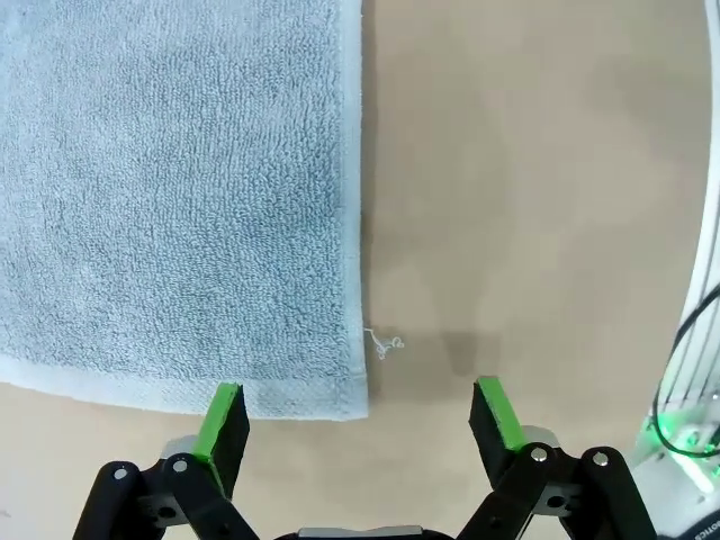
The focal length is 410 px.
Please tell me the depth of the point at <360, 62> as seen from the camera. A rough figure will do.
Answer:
I'd say 12 cm.
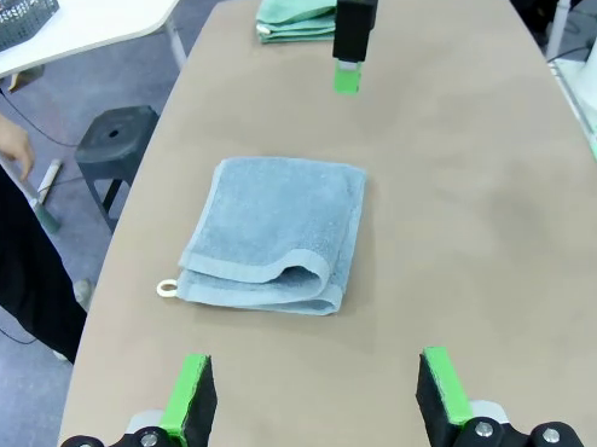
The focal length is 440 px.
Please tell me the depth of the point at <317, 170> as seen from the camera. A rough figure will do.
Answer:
I'd say 50 cm.
